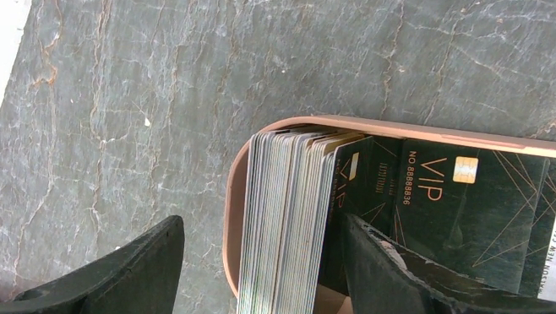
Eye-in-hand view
Q: please estimate depth for pixel (x=478, y=101)
[A] 161 mm
[B] 77 mm
A: [A]
Q: Compute the depth of pixel (x=264, y=2) in camera coordinates.
[A] 189 mm
[B] 401 mm
A: [A]
Q: Tell me the distance from the viewpoint to pixel (x=279, y=275).
[A] 82 mm
[B] 139 mm
A: [B]
Q: How far would I have to move to get from pixel (x=465, y=224) to pixel (x=478, y=101) in a straight line?
[A] 32 mm
[B] 54 mm
[C] 19 mm
[D] 11 mm
A: [B]
